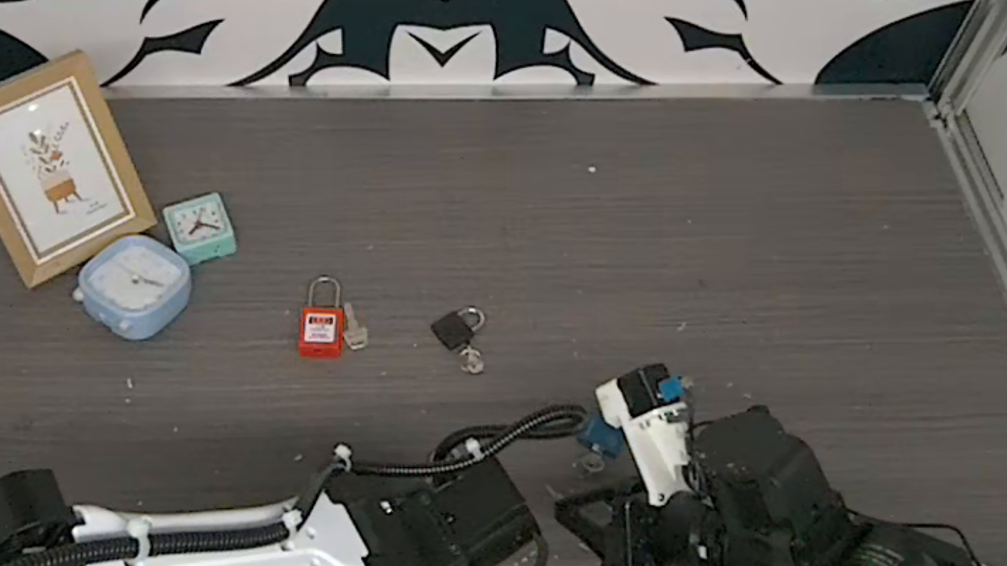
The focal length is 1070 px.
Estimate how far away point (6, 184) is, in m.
1.024
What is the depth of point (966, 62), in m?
1.228
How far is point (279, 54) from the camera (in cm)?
125.3
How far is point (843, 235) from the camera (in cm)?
113.9
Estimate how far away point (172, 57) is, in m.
1.242
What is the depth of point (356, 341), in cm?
103.0
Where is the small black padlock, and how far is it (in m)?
(455, 328), 1.034 m
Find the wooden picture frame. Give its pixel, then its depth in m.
(55, 174), 1.050 m
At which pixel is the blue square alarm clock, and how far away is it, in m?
(136, 287), 1.025 m
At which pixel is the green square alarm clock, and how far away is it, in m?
(201, 228), 1.091 m
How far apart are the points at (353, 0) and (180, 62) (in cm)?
22.1
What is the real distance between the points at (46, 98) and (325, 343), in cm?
35.6
